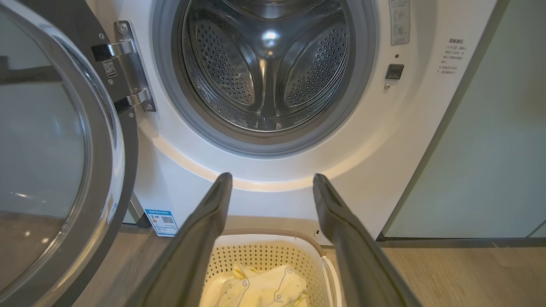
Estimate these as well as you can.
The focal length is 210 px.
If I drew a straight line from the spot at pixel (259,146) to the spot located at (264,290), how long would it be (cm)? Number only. 26
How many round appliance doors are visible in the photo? There is one round appliance door.
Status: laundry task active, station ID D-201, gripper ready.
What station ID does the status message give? The station ID is D-201.
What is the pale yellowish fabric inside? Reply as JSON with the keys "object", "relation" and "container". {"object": "fabric", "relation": "in", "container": "basket"}
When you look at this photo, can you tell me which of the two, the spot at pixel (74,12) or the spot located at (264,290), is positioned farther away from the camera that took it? spot located at (264,290)
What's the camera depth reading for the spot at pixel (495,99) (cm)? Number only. 30
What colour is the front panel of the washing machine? White
